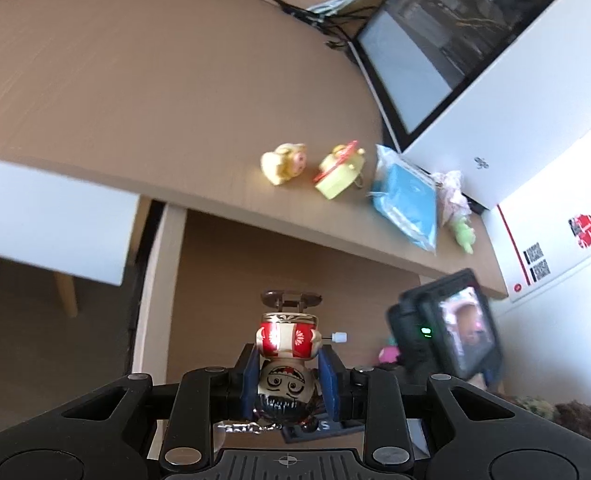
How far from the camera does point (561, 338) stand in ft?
1.106

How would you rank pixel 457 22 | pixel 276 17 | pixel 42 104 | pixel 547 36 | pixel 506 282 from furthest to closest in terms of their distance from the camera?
pixel 276 17, pixel 506 282, pixel 457 22, pixel 547 36, pixel 42 104

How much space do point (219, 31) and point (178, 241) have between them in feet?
1.077

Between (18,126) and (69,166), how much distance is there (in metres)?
0.062

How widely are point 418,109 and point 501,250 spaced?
23.7 centimetres

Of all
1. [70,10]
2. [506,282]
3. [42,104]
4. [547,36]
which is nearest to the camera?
[42,104]

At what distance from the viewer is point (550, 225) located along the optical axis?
388 millimetres

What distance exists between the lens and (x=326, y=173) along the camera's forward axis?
303 mm

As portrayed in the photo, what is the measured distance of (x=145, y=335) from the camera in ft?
0.670

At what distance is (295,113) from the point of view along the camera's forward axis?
372 millimetres

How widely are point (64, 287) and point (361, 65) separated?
80.0cm

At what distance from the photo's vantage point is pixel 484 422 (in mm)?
63

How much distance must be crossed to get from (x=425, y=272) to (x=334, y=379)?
28.0 cm

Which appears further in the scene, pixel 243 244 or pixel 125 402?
pixel 243 244

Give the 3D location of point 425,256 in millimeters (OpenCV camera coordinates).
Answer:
(135, 15, 351)

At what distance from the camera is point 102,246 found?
0.934ft

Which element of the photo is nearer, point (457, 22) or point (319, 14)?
point (457, 22)

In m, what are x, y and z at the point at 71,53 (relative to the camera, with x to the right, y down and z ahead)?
(-0.216, -0.189, 0.258)

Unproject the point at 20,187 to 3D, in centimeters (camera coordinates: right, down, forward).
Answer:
(-21.2, -4.6, 21.0)

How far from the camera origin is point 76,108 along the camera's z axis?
229 millimetres

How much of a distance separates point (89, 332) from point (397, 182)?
83.8cm

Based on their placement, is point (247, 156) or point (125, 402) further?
point (247, 156)

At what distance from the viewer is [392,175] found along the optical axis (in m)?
0.331
